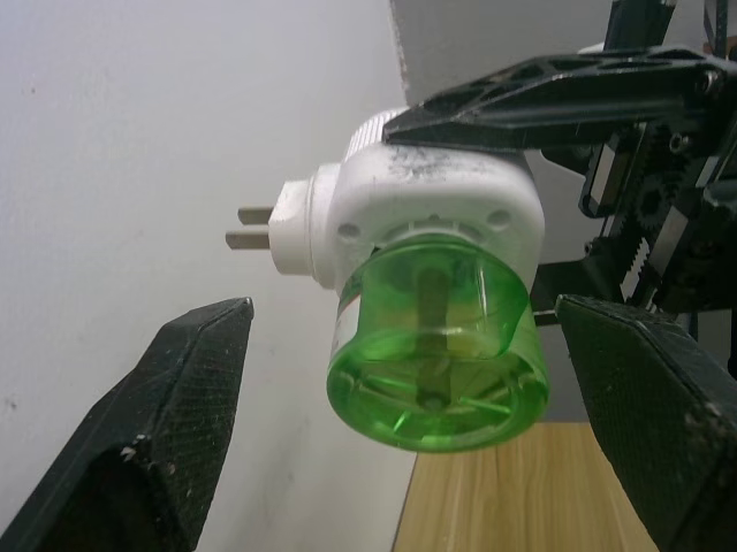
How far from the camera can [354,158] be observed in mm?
99

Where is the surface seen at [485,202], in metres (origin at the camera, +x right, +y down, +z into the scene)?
(0.024, -0.015, 0.092)

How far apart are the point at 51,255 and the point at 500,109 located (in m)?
0.14

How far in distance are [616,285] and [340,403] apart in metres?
0.10

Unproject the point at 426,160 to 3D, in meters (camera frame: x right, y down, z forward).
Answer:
(0.012, -0.024, 0.094)

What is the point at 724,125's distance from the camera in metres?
0.10

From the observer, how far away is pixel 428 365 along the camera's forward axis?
0.09 meters

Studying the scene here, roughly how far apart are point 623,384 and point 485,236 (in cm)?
3.9

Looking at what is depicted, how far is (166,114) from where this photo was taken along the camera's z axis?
0.20m

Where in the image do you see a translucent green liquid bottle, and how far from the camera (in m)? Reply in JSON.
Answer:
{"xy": [438, 344], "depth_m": 0.083}

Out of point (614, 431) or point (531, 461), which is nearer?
point (614, 431)

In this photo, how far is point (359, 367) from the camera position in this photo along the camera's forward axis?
0.09m

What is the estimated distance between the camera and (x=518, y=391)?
0.09m

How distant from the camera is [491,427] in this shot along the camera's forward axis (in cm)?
9.4

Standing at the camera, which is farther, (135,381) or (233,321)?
(233,321)

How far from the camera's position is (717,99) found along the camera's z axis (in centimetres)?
9.6

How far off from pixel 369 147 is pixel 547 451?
490 millimetres

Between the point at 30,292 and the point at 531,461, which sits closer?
the point at 30,292
